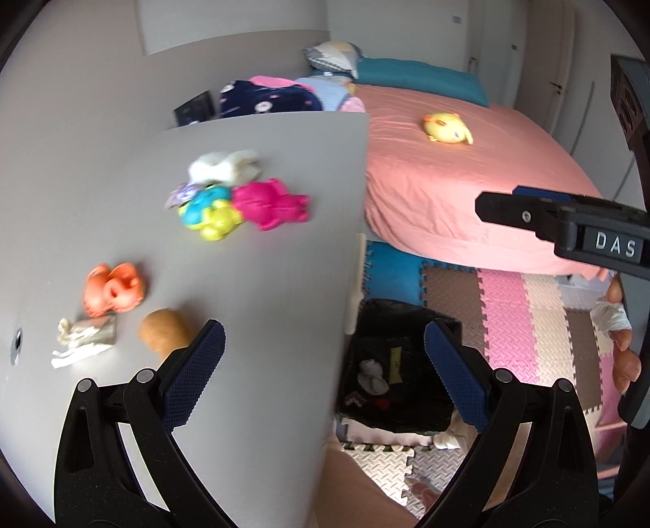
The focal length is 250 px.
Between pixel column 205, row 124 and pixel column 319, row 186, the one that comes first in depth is pixel column 319, row 186.
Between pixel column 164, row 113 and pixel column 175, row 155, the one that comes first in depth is pixel column 175, row 155.
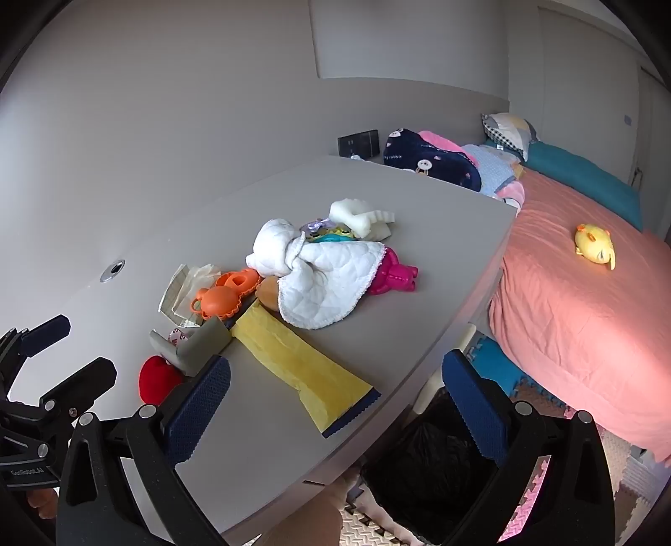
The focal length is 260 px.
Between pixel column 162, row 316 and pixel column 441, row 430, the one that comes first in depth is pixel column 162, row 316.
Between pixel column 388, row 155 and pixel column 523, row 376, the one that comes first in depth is pixel column 388, row 155.
